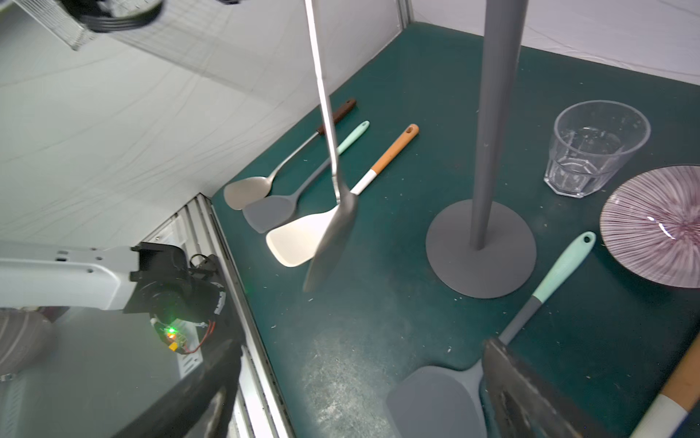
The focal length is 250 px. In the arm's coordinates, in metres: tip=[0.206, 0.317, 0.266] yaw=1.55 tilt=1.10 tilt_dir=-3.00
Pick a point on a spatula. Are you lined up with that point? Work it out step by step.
Spatula: pixel (434, 405)
Spot straight below the gripper: (425, 386)
Gap right in the picture ≈ 0.006 m
Gap up in the picture ≈ -0.018 m
Picture right, in the arm's axes = (cos(yaw), sin(yaw)) = (cos(1.55), sin(1.55)) = (0.021, 1.000)
Picture up, in the arm's axes = (-sin(yaw), cos(yaw)) = (-1.000, 0.021)
Move = gap right * picture right + gap up * picture up = 0.006 * (0.021, 1.000) + (-0.018) * (-1.000, 0.021) = (0.018, 0.006) m
New position = tip + move = (0.206, 0.317) + (0.018, 0.006) = (0.224, 0.323) m
Length of the move = sqrt(0.018^2 + 0.006^2) = 0.019 m
Lined up (within 0.02 m)? 0.019 < 0.02, so yes
